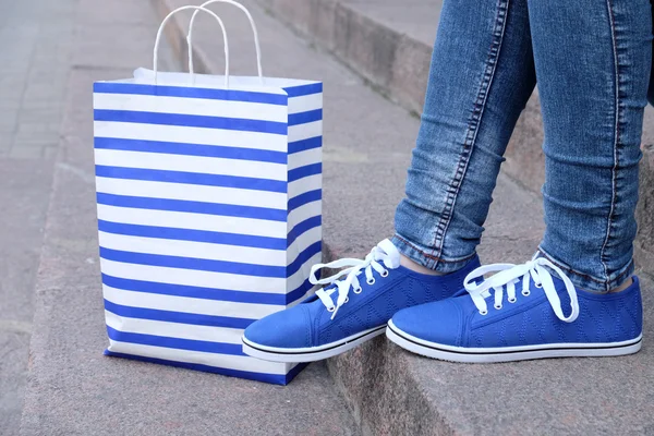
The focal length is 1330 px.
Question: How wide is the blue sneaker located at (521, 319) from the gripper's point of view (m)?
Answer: 0.09

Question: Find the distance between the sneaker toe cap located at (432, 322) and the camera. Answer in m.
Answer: 1.34

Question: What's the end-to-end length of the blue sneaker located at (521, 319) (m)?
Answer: 0.25

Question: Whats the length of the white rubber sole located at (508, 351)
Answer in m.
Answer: 0.25

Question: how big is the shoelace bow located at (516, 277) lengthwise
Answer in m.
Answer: 0.11

